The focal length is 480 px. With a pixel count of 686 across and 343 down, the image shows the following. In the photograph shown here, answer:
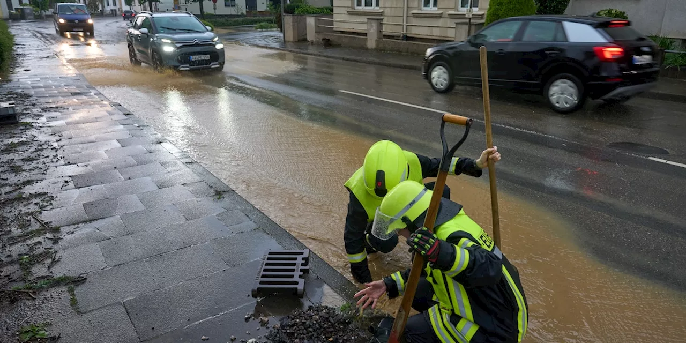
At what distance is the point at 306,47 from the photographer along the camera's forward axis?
21.9 metres

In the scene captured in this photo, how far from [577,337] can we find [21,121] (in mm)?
8959

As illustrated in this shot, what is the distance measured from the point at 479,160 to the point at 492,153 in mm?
172

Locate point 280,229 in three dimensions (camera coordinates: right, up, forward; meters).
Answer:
(-0.59, -0.55, 4.52)

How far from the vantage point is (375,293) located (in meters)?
2.88

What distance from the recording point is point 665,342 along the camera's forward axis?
3123 millimetres

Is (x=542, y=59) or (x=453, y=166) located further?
(x=542, y=59)

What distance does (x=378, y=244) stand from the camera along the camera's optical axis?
263 cm

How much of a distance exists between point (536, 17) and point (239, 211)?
24.6ft

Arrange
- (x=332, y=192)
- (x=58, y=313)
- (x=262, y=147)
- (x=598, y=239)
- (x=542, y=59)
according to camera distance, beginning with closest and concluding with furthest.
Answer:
(x=58, y=313) → (x=598, y=239) → (x=332, y=192) → (x=262, y=147) → (x=542, y=59)

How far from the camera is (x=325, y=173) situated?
612 cm

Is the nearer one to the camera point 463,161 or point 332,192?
point 463,161

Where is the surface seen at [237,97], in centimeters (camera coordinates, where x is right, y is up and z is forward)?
(-240, 169, 1087)

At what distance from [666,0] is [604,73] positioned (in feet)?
23.4

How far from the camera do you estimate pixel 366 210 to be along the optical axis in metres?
3.22

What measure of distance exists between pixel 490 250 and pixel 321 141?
521 centimetres

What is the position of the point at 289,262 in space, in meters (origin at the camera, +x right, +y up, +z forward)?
(-0.42, -0.71, 3.72)

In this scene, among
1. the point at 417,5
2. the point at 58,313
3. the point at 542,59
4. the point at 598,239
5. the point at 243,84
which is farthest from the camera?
the point at 417,5

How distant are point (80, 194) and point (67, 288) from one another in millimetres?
1994

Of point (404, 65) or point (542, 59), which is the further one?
point (404, 65)

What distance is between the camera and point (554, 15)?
9234mm

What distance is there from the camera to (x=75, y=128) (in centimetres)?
795

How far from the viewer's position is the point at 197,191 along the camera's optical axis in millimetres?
5363
